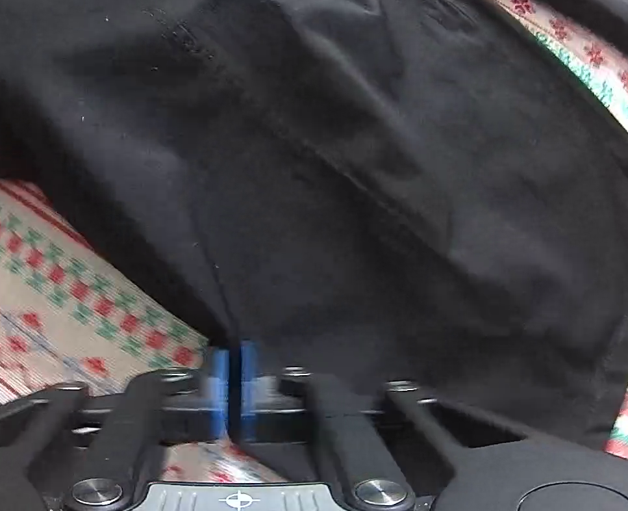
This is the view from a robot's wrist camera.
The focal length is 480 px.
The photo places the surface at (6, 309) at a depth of 0.149 m.
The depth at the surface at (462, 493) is 0.059 m.
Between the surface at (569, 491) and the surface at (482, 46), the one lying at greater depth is the surface at (482, 46).
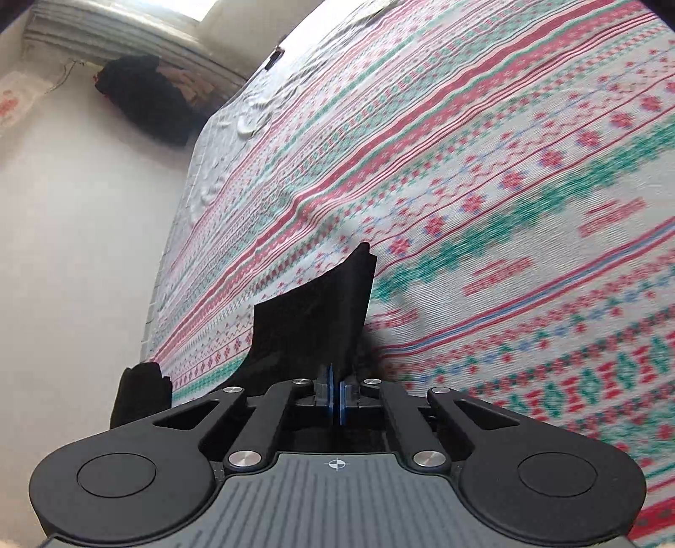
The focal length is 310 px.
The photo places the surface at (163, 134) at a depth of 1.802 m.
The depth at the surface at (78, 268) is 1.219 m.
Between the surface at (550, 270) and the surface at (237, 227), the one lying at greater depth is the surface at (237, 227).
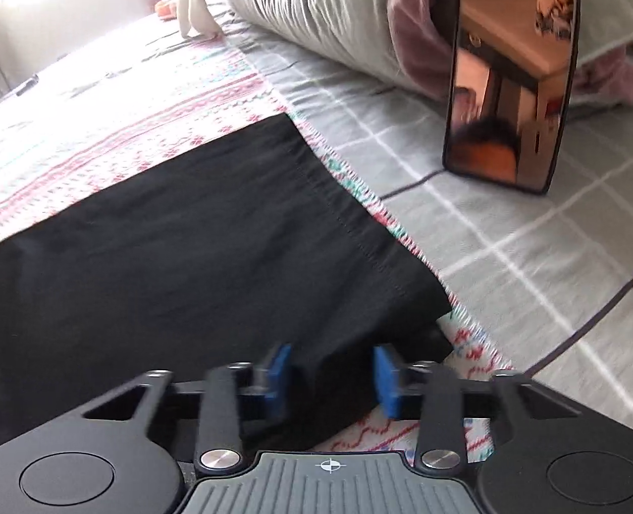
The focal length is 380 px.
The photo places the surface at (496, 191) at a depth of 0.208 m.
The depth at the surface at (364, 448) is 0.127 m.
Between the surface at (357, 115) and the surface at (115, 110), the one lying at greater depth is the surface at (115, 110).
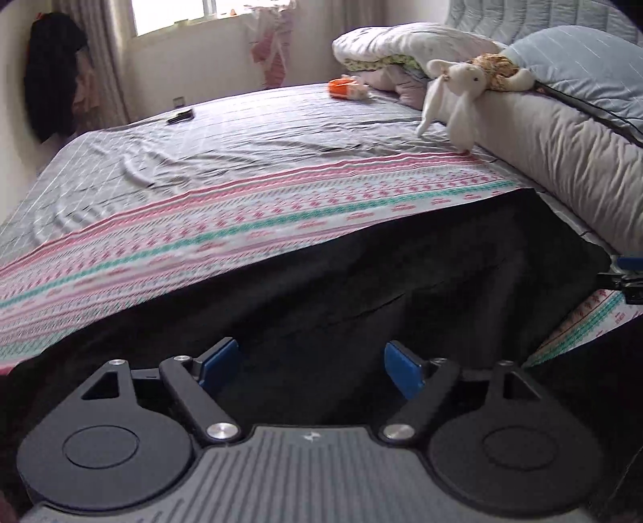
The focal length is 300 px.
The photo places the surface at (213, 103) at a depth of 1.037 m.
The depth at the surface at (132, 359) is 0.231 m.
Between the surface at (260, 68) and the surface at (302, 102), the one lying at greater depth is the surface at (260, 68).
